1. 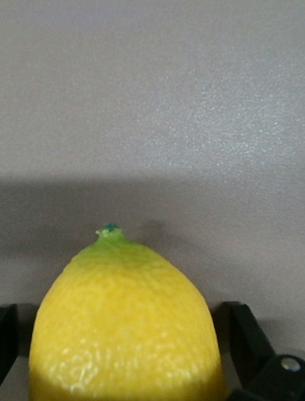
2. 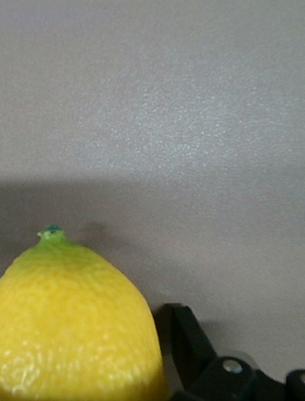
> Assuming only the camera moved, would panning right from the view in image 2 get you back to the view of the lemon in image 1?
no
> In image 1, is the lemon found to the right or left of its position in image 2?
right
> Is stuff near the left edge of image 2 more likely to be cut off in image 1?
no
